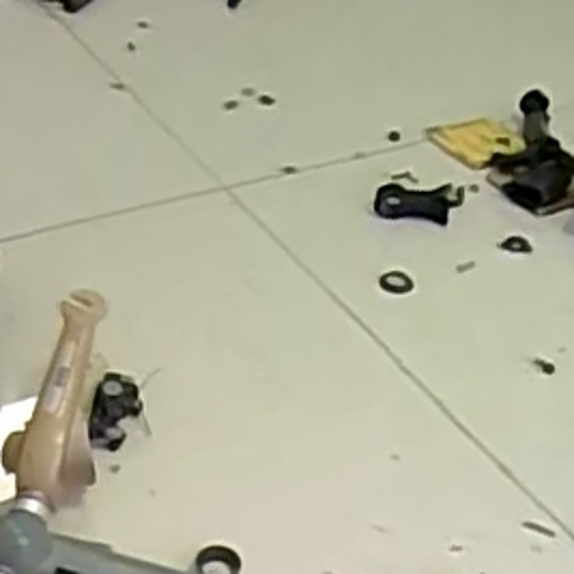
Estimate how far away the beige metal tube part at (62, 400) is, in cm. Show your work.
Opposite edges: (69, 294), (53, 510)
Actual span ~ 21.4 cm
Span in pixels = sqrt((69 - 53)**2 + (510 - 294)**2) = 217 px
Focal length ~ 1190 px
Distance = focal length * actual span / span in pixels = 1190 * 21.4 / 217 = 117.4 cm
